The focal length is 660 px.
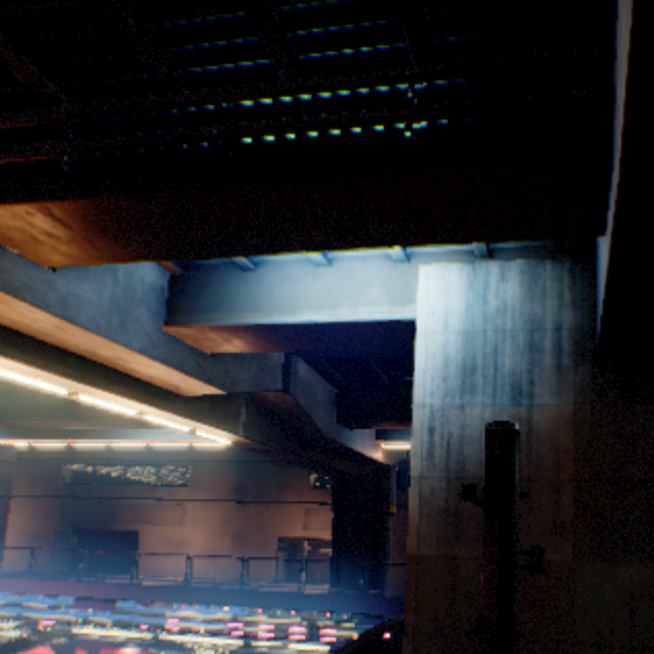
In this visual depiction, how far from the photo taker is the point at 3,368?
14424 millimetres

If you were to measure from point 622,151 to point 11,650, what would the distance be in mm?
15334

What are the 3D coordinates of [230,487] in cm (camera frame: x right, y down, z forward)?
(-707, 1227, 5016)

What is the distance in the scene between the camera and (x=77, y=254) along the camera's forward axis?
40.8 feet

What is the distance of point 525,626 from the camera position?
11144mm

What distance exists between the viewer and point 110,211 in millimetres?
10726

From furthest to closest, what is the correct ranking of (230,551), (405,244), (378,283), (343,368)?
(230,551), (343,368), (378,283), (405,244)

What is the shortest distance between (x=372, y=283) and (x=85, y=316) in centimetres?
563

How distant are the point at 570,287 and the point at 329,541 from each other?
3741 centimetres

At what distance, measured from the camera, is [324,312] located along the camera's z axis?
14.7 meters

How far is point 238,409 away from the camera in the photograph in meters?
21.8

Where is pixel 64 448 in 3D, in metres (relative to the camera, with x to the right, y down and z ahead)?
(-20.59, 10.20, 56.34)

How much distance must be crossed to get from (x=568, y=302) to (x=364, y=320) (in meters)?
4.27

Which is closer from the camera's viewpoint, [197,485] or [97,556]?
[197,485]

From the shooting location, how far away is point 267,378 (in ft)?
67.6

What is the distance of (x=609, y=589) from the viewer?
1083 cm

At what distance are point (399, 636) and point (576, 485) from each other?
765 cm

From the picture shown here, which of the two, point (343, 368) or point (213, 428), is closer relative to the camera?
point (213, 428)

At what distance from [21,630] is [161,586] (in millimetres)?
10959

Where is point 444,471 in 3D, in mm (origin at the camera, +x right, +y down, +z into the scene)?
(2347, 2862, 12632)

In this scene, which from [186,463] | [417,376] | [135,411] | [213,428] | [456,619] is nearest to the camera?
[456,619]

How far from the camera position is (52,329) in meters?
13.8

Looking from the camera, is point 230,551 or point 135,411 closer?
point 135,411
